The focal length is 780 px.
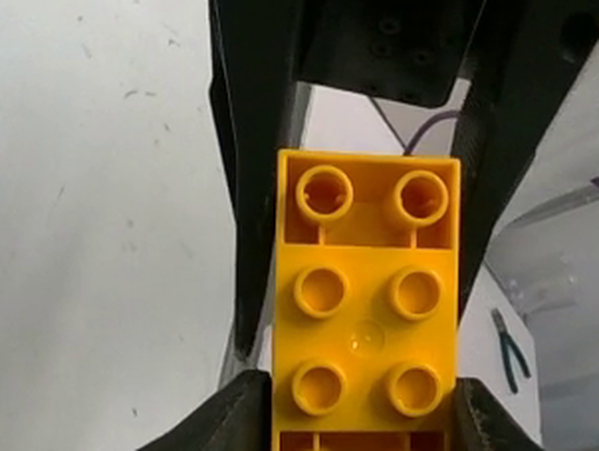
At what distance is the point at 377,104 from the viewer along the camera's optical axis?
949 mm

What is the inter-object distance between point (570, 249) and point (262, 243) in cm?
103.7

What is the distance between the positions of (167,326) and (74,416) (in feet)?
0.334

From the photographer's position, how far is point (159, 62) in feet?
2.016

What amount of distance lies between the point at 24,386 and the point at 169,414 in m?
0.102

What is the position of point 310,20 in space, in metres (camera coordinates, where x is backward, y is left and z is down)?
(-0.183, -0.003, -0.046)

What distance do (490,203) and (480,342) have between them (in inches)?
33.88

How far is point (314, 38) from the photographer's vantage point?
0.190m

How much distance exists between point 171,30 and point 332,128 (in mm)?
229

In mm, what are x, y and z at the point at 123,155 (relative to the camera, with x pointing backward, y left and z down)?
(-540, 115, -44)

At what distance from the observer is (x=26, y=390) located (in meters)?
0.408

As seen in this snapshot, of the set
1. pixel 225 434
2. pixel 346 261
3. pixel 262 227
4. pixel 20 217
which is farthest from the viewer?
pixel 20 217

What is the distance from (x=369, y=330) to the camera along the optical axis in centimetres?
12.9

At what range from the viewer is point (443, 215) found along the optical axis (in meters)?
0.135

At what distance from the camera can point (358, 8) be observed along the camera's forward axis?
0.180m

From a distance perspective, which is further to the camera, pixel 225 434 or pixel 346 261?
pixel 346 261

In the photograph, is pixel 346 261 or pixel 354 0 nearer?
pixel 346 261

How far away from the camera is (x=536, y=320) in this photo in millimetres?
1234

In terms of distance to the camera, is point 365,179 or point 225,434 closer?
point 225,434

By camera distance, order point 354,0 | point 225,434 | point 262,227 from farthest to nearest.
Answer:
point 354,0
point 262,227
point 225,434

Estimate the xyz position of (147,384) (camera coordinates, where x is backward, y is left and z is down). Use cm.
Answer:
(-47.8, 9.1, 9.7)

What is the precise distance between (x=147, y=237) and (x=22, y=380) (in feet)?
0.481

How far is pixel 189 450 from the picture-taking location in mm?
103
